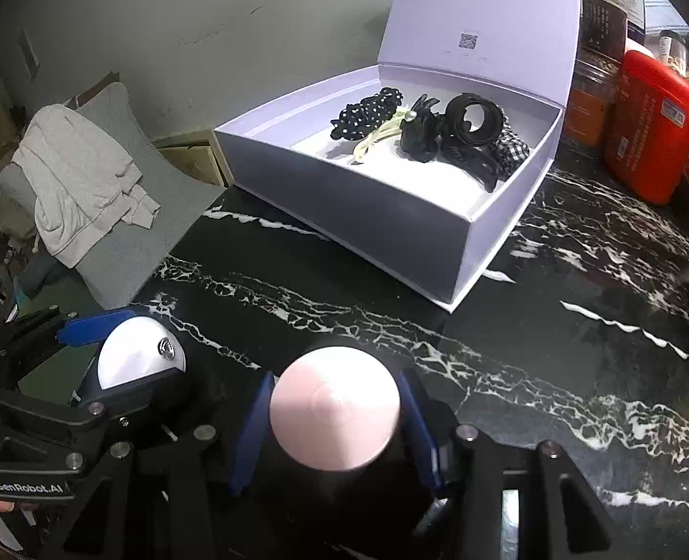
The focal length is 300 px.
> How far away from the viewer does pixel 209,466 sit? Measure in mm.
62 millimetres
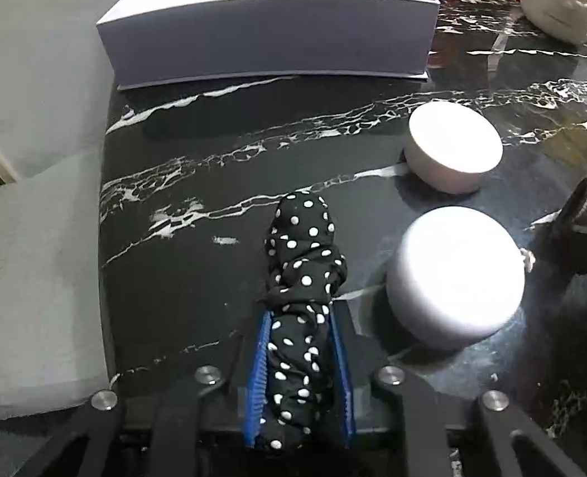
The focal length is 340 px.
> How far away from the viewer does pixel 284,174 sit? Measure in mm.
168 millimetres
